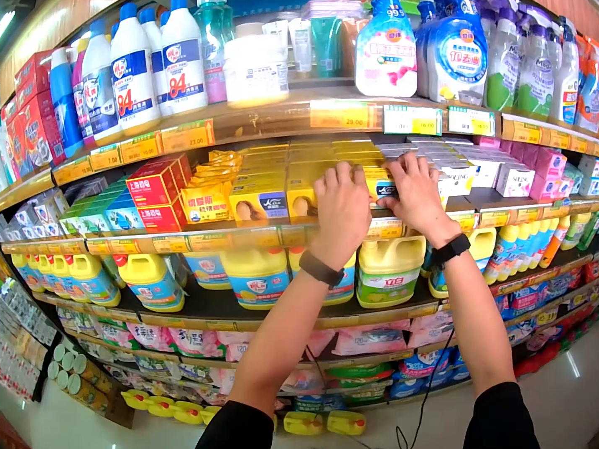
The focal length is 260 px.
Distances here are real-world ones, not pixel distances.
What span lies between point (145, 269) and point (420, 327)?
0.847 m

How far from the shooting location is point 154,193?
16.08 inches

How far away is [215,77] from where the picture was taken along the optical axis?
0.427 meters

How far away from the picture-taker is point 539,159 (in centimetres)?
38.3

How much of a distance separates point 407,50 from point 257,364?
510mm

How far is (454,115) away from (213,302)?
81.7 cm

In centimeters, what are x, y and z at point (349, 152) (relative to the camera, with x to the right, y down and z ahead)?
(10.4, -15.0, 51.6)

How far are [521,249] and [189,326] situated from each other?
97.7 cm

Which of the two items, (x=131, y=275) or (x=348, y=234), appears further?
(x=131, y=275)

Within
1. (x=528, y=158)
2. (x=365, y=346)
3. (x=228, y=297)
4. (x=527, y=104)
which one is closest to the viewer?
(x=527, y=104)

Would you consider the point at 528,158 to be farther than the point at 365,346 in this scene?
No

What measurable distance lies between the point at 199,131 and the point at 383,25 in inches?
12.59

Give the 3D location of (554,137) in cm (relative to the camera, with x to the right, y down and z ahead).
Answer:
(49.3, -17.1, 29.1)

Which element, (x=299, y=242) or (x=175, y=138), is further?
(x=299, y=242)

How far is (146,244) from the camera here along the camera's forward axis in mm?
461

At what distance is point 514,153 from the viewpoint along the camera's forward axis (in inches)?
18.57

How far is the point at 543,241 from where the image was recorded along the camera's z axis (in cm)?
52.0

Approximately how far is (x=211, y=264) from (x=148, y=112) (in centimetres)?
41.7

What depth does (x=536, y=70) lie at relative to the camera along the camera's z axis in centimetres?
24.5

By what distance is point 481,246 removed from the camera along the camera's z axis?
0.505 metres

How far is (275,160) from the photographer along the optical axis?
50.3 cm

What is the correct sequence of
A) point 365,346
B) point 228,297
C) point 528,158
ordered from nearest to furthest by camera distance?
point 528,158 < point 365,346 < point 228,297

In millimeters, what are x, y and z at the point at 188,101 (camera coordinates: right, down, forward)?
(-198, -211, 383)
